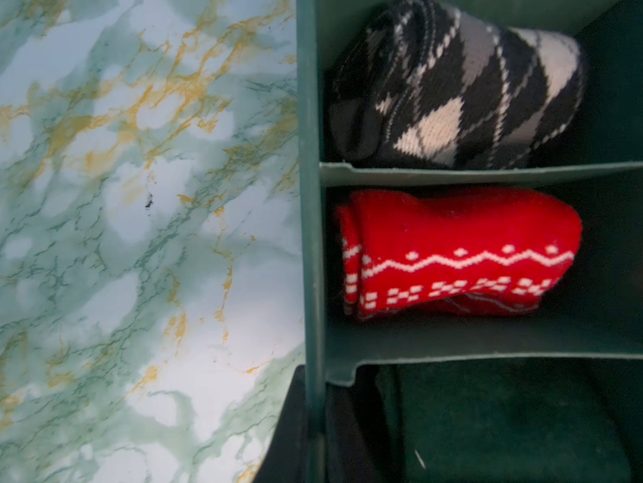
What distance is there between the black-and-white diamond roll at (455, 83) and the point at (388, 401), in cm? Leave out the unit.
11.5
The point at (142, 230) to the point at (1, 120), how far, in cm? Leave out the unit.
10.7
Please tell me the depth of the point at (253, 411) as seen from the camera. (Unit: cm) Leave out the unit.
16.5
Depth estimate for the point at (142, 230), please. (Unit: cm) Leave out the unit.
15.9
Depth to the point at (1, 120), please. (Unit: cm) Leave out the unit.
15.5
